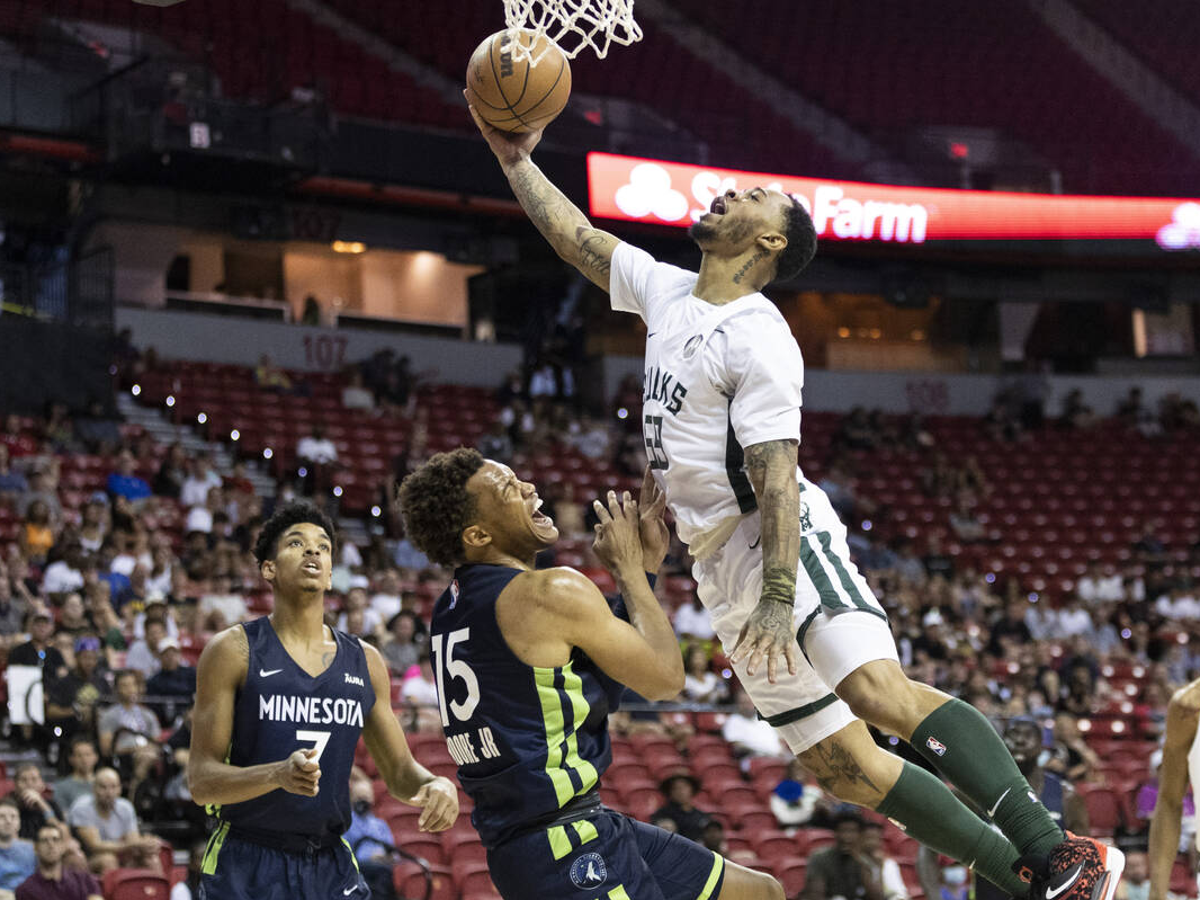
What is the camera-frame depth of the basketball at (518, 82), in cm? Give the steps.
Edge pixels: (465, 79), (571, 79)
Real span across the view ≈ 31.7 cm
Apparent span = 571 - 465 = 106 px
Focal length ≈ 1640 px
Depth = focal length × real span / apparent span = 1640 × 31.7 / 106 = 490.5 cm
